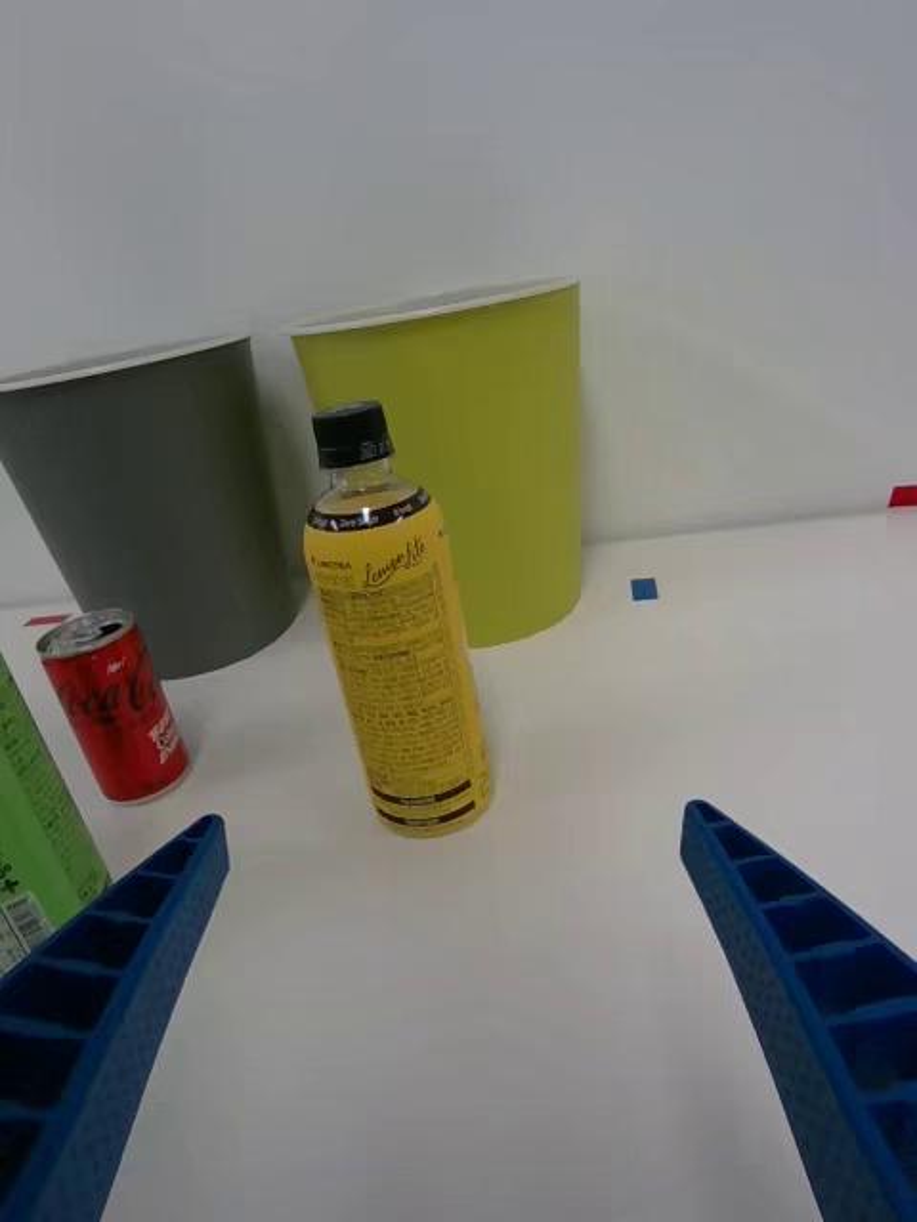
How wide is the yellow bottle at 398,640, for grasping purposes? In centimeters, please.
6.2cm

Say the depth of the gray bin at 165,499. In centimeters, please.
50.7cm

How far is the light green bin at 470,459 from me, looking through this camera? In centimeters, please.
47.2cm

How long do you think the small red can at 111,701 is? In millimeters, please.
114mm

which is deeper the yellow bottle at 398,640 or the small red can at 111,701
the small red can

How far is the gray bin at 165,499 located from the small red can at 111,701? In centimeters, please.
16.2cm

